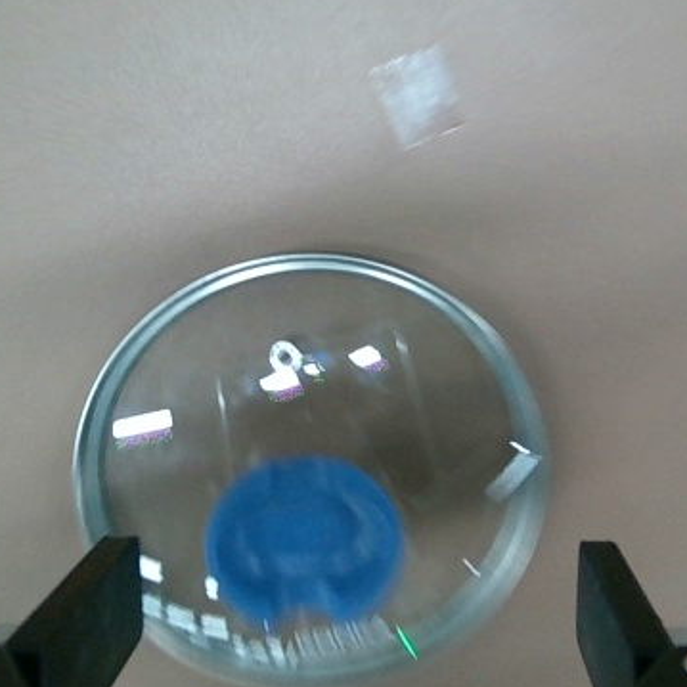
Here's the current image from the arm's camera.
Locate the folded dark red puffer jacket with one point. There isn't a folded dark red puffer jacket in this view.
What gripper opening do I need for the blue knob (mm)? 66 mm
